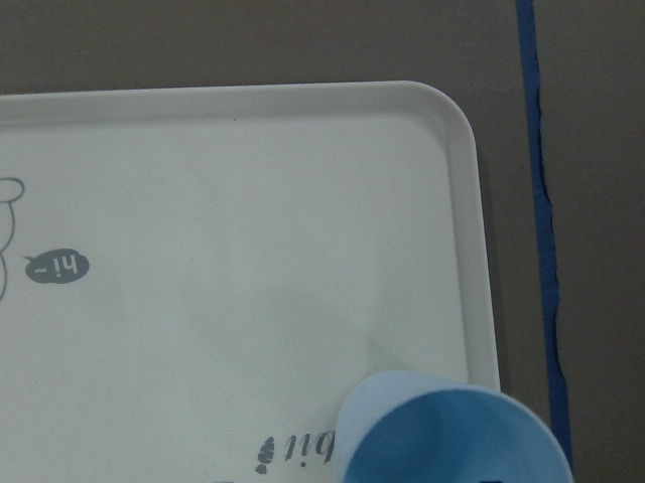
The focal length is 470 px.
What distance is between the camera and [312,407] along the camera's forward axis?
227 millimetres

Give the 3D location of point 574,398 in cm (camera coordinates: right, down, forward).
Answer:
(12.9, 7.9, 23.9)

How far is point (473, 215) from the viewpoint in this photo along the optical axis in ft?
0.773

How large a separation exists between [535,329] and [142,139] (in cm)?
21.9

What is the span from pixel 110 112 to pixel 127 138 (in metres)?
0.015

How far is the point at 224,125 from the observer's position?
23.5 cm

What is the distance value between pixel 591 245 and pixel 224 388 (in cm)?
20.1

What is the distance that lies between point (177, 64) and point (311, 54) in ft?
0.223

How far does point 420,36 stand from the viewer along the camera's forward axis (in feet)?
0.814

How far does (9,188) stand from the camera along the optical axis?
223mm

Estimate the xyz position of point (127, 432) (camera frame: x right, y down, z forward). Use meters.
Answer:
(-0.091, 0.088, 0.218)

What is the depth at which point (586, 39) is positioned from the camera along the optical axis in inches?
10.08

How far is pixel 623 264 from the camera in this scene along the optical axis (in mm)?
247

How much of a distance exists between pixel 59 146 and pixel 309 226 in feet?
0.417

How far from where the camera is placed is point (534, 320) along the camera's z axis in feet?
0.788

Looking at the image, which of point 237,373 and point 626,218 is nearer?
point 237,373

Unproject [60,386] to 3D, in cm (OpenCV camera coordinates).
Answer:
(-12.2, 6.7, 21.8)

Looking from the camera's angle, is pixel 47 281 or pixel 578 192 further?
pixel 578 192

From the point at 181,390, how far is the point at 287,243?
0.086 metres

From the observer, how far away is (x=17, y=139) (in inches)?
8.86

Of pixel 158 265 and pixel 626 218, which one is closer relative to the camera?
pixel 158 265
